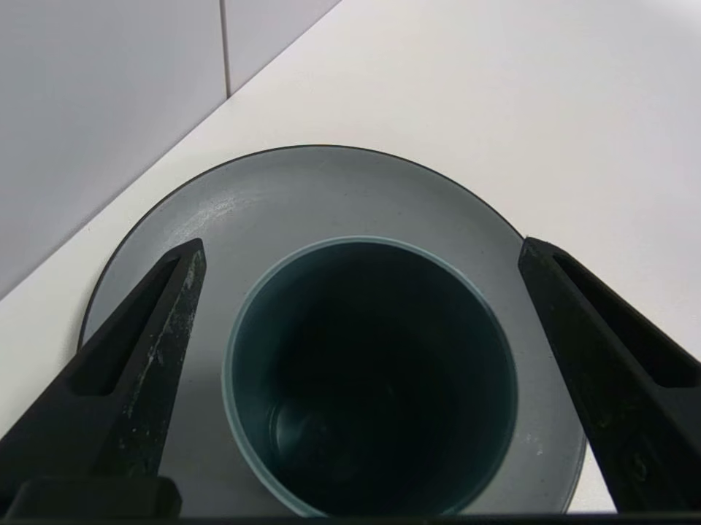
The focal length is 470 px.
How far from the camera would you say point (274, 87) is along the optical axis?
32.8 cm

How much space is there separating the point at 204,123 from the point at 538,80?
0.255m

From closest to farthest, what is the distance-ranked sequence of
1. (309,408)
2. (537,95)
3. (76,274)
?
(309,408) < (76,274) < (537,95)

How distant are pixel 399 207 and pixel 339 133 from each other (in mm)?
71

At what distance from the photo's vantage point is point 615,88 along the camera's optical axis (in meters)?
0.379

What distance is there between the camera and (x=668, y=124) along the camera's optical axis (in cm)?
36.7

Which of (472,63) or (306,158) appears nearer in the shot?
(306,158)

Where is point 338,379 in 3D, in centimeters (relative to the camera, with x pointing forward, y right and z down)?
(21.5, -0.6, 5.3)

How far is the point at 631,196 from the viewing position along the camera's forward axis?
323mm

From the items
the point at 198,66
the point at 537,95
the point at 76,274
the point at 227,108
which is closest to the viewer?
the point at 76,274

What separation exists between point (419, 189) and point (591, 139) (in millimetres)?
146

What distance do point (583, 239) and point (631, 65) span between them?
0.198m

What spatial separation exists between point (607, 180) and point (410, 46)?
0.176 metres

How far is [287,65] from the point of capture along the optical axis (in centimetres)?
34.1

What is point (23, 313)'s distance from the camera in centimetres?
22.6

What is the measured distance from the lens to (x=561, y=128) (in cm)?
34.7

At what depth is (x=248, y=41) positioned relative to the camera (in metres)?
0.302

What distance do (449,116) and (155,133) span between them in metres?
0.198

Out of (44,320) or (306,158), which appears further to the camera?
(306,158)

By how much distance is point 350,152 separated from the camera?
0.296 m

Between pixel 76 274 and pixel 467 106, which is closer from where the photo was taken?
pixel 76 274

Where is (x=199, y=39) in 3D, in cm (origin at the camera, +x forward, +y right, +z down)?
(26.1, -8.6, -12.7)

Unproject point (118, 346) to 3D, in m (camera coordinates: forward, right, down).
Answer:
(0.082, -0.042, 0.015)
